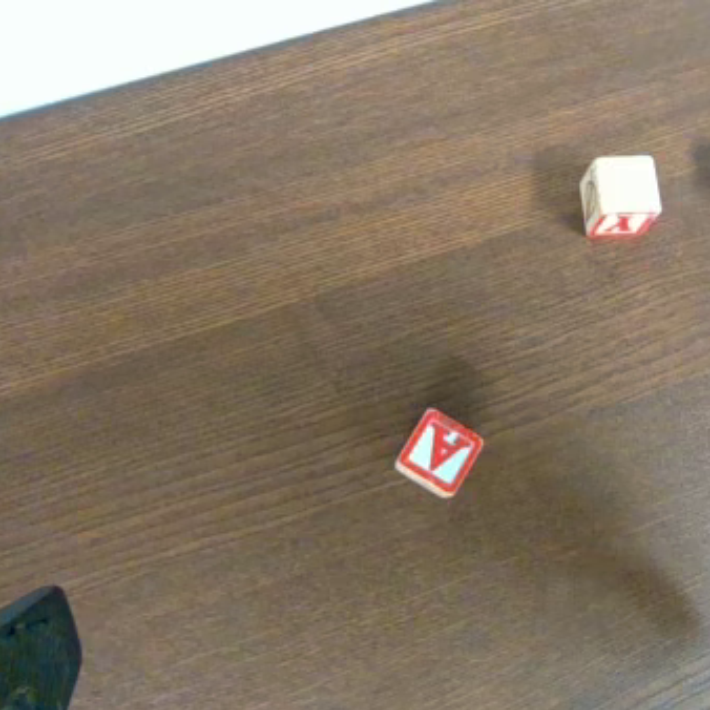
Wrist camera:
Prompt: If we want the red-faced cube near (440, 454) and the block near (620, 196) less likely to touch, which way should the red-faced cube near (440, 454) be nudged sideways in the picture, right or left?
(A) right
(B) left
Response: B

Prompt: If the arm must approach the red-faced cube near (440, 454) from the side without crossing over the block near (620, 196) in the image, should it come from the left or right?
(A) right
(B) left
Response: B

